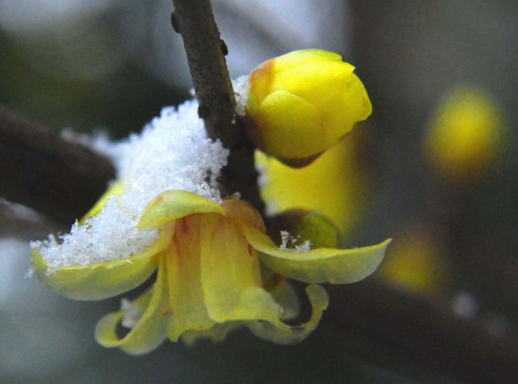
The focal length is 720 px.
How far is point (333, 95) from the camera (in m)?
0.05
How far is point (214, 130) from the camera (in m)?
0.05
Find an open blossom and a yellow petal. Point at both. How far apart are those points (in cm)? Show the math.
Open blossom: at (187, 250), depth ≈ 5.0 cm
Yellow petal: at (318, 261), depth ≈ 4.6 cm
Difference across the image ≈ 0.9 cm
Depth difference = 5.0 − 4.6 = 0.4 cm
Total distance = √(difference across the image² + depth difference²) = √(0.9² + 0.4²) = 1.0 cm
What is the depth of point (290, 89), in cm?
5.0
